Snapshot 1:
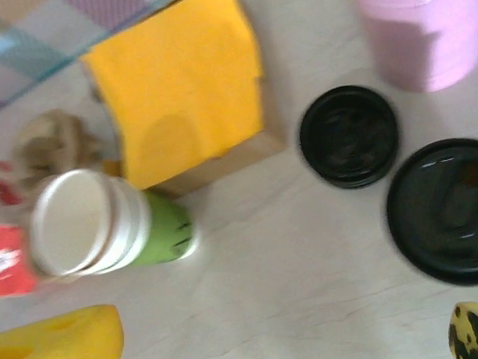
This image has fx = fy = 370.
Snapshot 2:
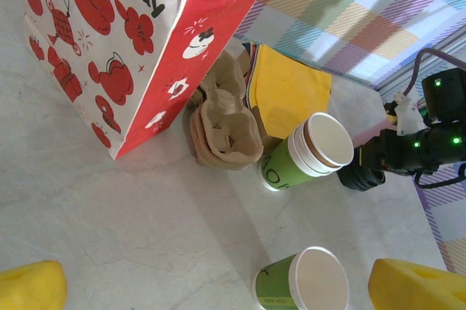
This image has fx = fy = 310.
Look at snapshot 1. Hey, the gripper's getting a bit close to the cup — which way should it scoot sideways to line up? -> Right.
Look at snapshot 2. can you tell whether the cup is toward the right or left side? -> Right.
